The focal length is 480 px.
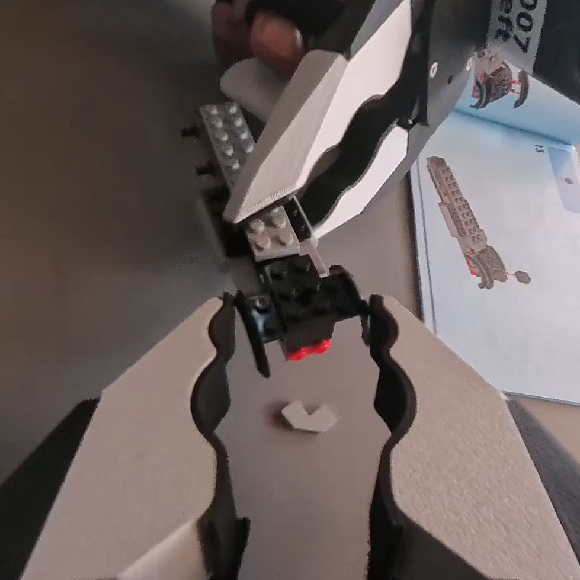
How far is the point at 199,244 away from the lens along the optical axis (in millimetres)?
213

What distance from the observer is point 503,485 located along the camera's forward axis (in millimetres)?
73

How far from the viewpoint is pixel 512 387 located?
8.19 inches

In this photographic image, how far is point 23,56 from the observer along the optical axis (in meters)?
0.253

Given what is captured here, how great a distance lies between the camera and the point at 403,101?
0.223 metres

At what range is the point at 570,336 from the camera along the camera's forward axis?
235 mm

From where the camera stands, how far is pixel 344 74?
0.549 ft

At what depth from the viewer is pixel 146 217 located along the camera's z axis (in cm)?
21.5

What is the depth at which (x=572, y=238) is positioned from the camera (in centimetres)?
27.9
